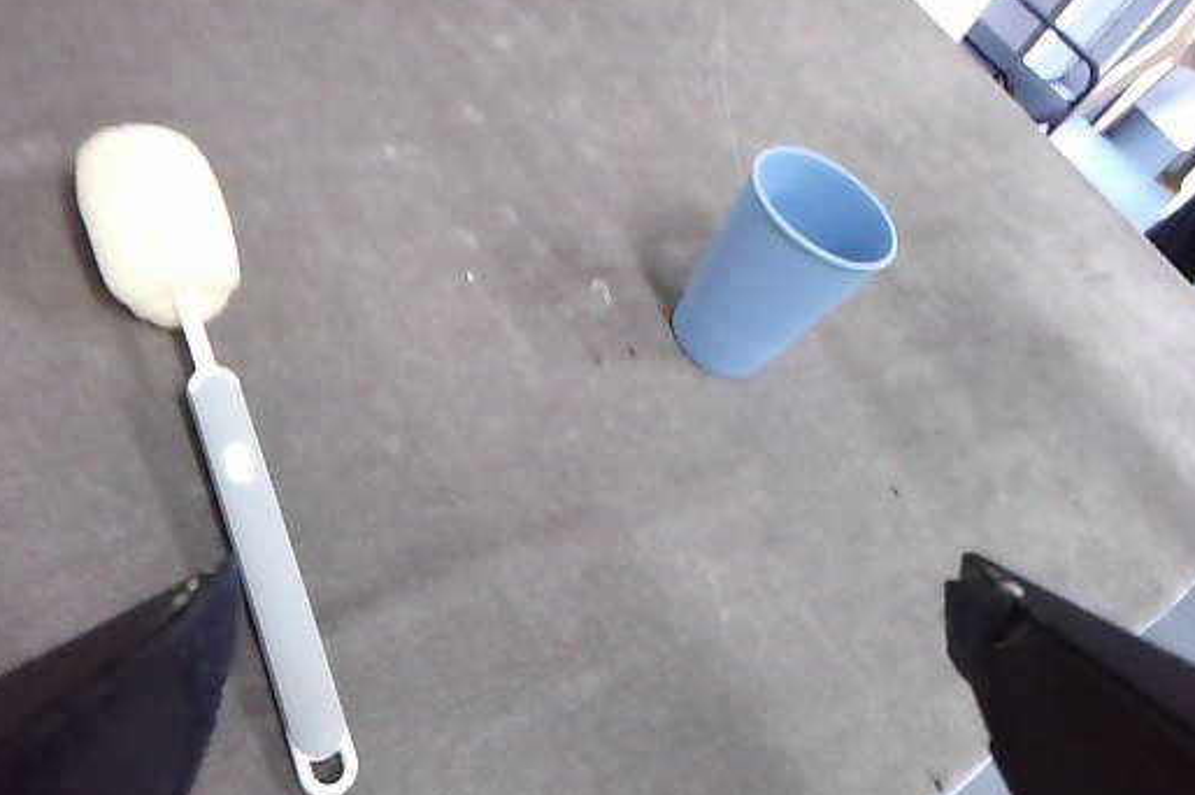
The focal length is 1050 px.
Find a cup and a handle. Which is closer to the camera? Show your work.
Cup: pixel (826, 215), depth ≈ 53.6 cm
Handle: pixel (315, 726), depth ≈ 35.0 cm
Compare the depths: 35.0 < 53.6
Closer to the camera: handle
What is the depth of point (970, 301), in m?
0.739
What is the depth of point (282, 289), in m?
0.472
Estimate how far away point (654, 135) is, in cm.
68.7
